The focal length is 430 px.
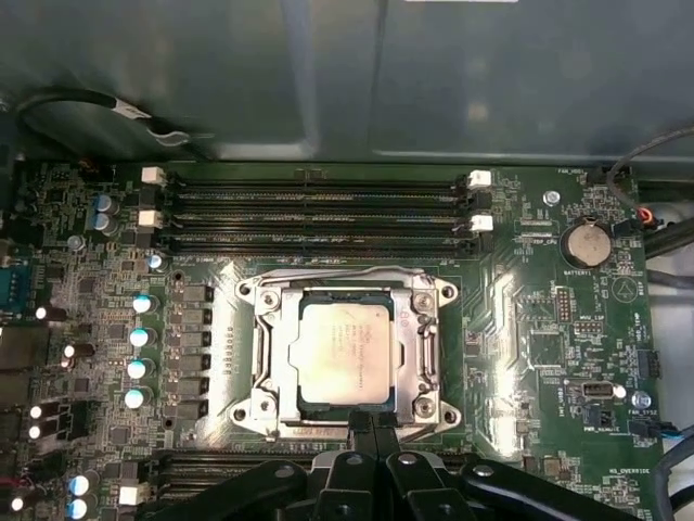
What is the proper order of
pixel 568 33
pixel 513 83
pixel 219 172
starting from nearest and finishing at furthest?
pixel 568 33
pixel 513 83
pixel 219 172

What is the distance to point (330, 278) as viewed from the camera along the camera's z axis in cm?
19.9

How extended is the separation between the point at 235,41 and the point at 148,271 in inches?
4.50

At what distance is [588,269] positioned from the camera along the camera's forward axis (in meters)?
0.20

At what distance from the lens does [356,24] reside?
120 mm

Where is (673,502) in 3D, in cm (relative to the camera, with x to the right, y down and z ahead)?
(14.7, 10.6, 19.1)

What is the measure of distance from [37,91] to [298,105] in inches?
3.63

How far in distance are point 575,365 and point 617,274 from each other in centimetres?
4.9

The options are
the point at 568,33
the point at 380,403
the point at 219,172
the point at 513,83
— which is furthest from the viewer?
the point at 219,172

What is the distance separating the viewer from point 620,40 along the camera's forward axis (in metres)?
0.12

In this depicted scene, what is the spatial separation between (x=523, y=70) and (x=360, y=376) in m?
0.13

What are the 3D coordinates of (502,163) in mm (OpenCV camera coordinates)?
(77, -50, 210)

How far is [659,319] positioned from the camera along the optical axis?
0.21 meters

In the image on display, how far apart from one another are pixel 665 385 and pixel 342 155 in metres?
0.19

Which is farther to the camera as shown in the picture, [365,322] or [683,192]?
[683,192]

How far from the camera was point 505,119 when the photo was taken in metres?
0.17

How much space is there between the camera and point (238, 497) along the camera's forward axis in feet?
0.30

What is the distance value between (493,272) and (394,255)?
48 millimetres

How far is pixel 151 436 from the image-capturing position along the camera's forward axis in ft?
0.62

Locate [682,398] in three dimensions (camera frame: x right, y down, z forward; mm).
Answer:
(164, 65, 207)

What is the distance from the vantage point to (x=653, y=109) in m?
0.16

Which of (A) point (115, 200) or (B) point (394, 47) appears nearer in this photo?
(B) point (394, 47)

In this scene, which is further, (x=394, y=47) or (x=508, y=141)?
(x=508, y=141)
